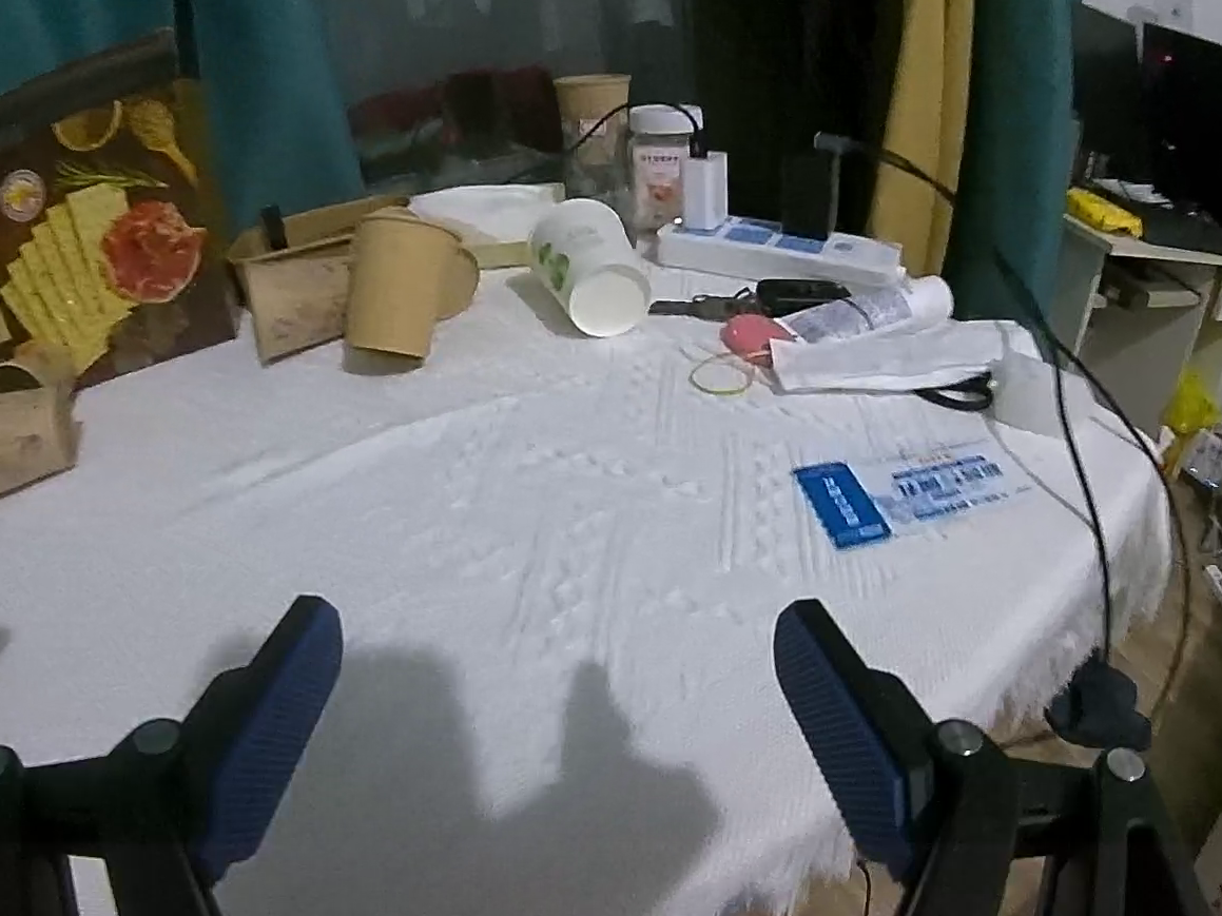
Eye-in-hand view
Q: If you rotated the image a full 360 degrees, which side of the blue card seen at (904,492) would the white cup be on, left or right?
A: left
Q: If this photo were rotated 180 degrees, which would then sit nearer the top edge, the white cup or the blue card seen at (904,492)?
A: the blue card
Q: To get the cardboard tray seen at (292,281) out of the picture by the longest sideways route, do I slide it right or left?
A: right
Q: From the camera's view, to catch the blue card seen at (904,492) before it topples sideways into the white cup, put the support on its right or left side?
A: left
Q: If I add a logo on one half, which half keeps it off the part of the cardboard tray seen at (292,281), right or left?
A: right
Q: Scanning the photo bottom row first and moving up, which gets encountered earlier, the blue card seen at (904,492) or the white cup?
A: the blue card
